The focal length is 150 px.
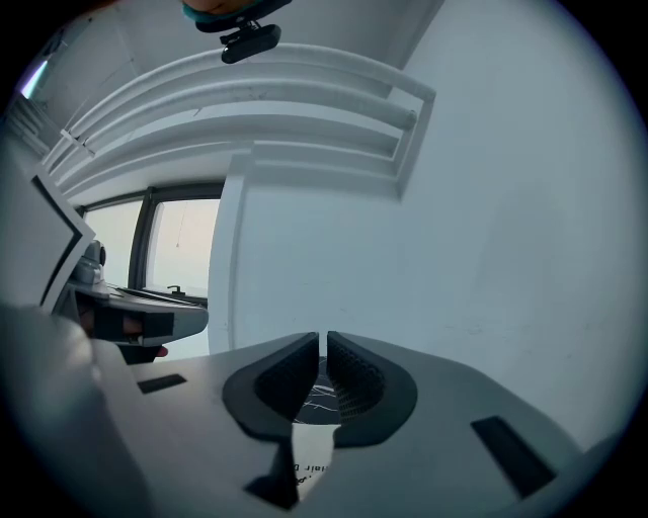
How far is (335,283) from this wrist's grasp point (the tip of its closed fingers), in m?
0.639

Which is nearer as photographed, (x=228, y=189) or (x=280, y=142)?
(x=228, y=189)

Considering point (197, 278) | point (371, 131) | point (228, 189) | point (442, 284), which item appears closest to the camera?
point (442, 284)

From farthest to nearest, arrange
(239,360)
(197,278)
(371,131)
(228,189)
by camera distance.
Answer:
1. (197,278)
2. (371,131)
3. (228,189)
4. (239,360)

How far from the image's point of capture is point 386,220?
836 millimetres

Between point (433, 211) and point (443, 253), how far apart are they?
0.206 meters

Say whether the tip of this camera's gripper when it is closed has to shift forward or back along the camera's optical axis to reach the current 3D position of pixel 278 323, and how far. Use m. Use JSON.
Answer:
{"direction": "forward", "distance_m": 0.560}

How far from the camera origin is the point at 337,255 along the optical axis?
759 mm

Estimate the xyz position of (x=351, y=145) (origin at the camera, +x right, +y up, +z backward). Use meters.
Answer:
(0.188, 0.767, -0.876)

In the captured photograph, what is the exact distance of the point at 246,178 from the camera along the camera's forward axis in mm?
712

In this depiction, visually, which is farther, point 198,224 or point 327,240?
point 198,224

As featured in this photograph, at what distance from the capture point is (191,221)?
2.904 feet

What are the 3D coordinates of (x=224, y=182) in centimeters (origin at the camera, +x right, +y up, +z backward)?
(-72.8, 55.9, -92.8)

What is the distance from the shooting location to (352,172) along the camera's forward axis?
846 millimetres

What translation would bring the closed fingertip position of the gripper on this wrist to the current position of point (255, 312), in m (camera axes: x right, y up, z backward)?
(-0.312, -0.196, -0.549)

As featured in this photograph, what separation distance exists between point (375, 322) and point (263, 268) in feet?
2.040

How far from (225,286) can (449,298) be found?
97.0 centimetres

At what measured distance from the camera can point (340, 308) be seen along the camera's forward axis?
72.3cm

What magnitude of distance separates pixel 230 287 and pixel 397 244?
90.1 centimetres

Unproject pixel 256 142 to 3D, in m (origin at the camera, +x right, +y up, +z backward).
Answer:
(-0.422, 0.734, -0.771)

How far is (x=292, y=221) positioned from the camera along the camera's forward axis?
0.744 meters

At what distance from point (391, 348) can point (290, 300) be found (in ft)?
2.174

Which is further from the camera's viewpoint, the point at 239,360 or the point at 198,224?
the point at 198,224

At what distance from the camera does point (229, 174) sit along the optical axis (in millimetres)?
681

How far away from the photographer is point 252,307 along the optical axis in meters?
0.657

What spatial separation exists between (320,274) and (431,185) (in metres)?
0.706

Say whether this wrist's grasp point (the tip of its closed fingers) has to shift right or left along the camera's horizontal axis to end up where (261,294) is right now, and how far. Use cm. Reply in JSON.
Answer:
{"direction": "left", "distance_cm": 28.4}
